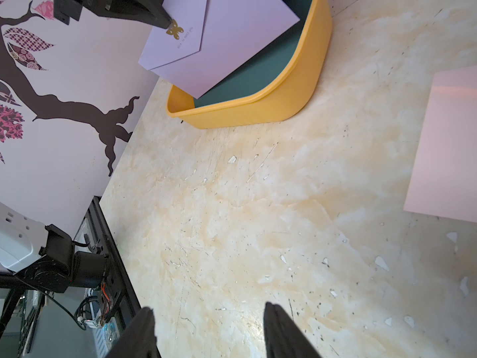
- What's the depth to the lilac envelope at (194, 60)? A rough figure will do.
- 31 centimeters
- Tell me how the hand must move, in its own frame, to be at the pale pink envelope at (472, 182). A rough figure will do.
- 17 centimeters right, then 3 centimeters up, then 7 centimeters forward
- In the wrist camera's image, what's the vertical gap between the lilac envelope at (194, 60) and the gripper's pointing direction? A rough figure will do.
- 10 centimeters up
- The lilac envelope at (194, 60), relative to the gripper: left side or right side?
- left
